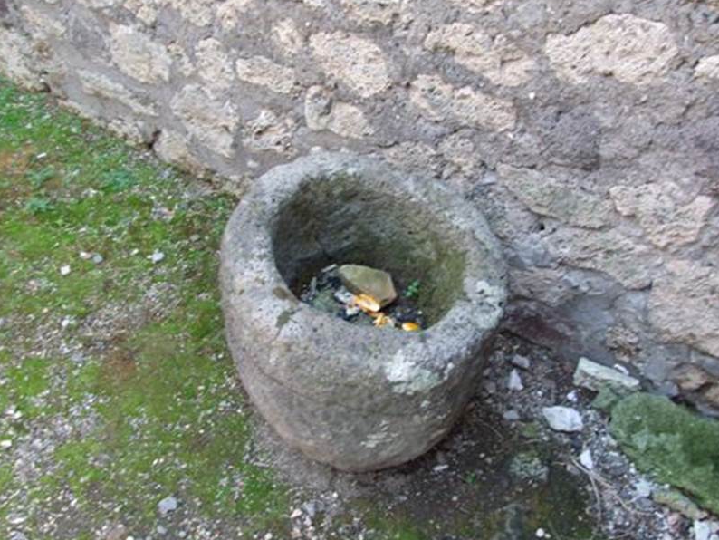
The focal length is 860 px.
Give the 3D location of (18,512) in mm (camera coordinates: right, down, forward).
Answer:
(-890, 632, 2257)

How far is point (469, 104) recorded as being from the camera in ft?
7.72

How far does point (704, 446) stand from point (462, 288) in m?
0.84

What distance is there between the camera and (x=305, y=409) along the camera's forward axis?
82.3 inches

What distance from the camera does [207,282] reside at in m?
2.84

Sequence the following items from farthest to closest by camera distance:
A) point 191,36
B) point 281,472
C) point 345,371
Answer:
point 191,36
point 281,472
point 345,371

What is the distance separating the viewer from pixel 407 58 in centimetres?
238

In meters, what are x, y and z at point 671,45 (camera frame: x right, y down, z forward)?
(0.72, -0.52, 1.98)

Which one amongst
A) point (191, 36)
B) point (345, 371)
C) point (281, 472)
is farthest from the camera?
point (191, 36)

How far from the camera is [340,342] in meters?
1.98

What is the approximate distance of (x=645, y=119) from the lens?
2111 mm

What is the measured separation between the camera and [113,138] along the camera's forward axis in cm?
333

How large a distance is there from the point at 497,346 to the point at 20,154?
1.92 m

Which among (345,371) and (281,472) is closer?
(345,371)

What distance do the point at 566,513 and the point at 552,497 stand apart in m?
0.05

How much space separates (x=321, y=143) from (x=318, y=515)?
3.77 feet

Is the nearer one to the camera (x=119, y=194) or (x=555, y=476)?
(x=555, y=476)

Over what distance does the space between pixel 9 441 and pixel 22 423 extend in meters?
0.06

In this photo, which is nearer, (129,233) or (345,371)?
(345,371)

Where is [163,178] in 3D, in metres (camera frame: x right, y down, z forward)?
(-0.73, -0.34, 3.19)

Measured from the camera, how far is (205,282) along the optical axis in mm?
2838

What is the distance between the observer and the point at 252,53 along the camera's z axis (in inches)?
106

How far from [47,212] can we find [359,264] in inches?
46.2
